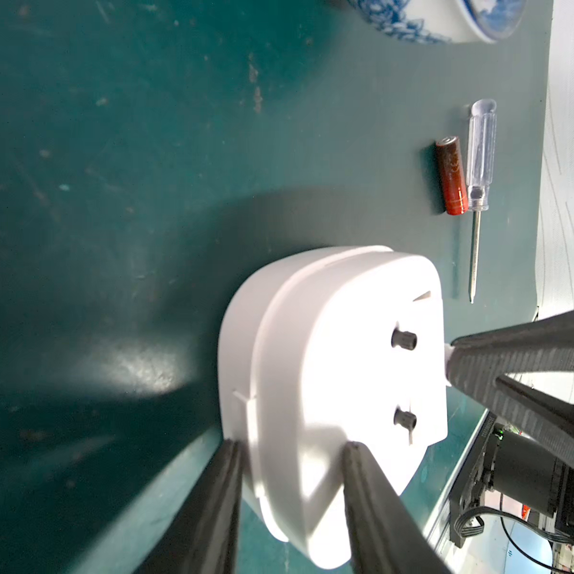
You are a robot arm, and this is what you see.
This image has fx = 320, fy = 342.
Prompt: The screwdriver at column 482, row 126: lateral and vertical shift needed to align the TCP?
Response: 0.14 m to the right; 0.08 m up.

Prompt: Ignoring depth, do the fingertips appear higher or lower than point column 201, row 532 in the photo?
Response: Higher.

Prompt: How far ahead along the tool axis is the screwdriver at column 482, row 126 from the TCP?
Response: 0.19 m.

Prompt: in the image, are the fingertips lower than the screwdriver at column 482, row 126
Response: Yes.

